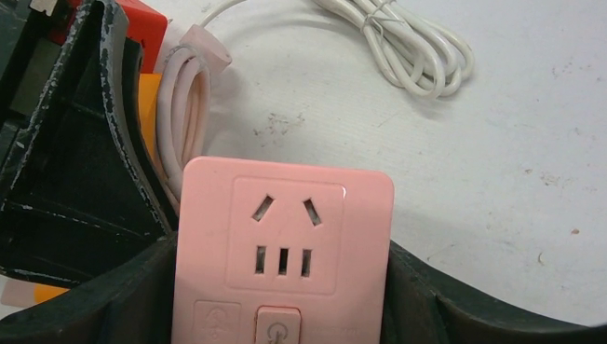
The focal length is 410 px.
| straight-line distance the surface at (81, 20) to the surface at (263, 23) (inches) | 9.2 |
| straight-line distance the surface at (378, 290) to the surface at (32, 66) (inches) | 5.3 |
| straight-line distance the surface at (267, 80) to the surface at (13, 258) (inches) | 8.9 |
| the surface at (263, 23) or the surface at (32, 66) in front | surface at (32, 66) |
